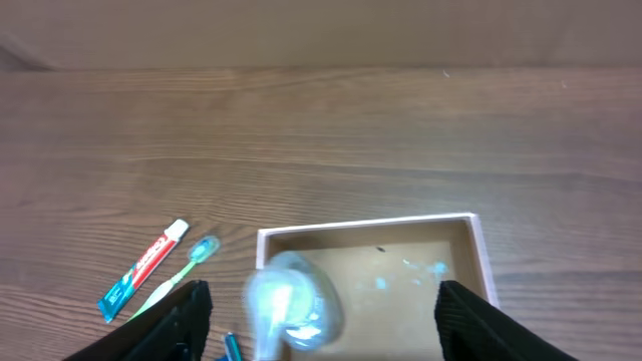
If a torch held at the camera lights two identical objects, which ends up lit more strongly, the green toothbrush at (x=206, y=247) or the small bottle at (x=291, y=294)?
The small bottle
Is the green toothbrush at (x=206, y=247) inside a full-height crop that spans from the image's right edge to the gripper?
No
